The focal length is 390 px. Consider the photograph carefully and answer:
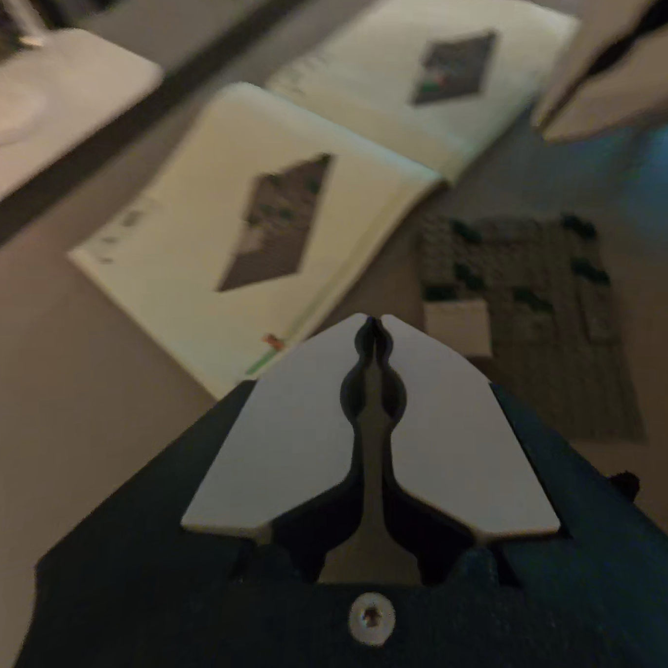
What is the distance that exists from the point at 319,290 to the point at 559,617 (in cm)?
20.0

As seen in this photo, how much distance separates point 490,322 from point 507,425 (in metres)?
0.131

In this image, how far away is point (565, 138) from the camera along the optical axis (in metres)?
0.165

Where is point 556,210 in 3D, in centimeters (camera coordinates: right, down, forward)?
(13.6, -7.4, 22.6)

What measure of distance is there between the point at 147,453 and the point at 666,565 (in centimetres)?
21.8

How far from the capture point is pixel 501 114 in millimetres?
267

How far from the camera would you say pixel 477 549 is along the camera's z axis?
0.190 feet

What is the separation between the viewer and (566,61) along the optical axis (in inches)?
6.27

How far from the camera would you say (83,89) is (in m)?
0.382

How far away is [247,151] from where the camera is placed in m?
0.281

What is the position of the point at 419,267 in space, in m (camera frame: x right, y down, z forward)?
(0.053, -0.038, 0.229)

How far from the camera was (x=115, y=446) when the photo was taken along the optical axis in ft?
0.722

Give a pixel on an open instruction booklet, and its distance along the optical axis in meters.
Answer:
(274, 232), 0.255 meters

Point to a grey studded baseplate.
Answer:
(564,365)

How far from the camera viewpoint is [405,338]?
4.32 inches

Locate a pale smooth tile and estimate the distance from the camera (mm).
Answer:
(458, 327), 200 mm

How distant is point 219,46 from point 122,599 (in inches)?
17.35
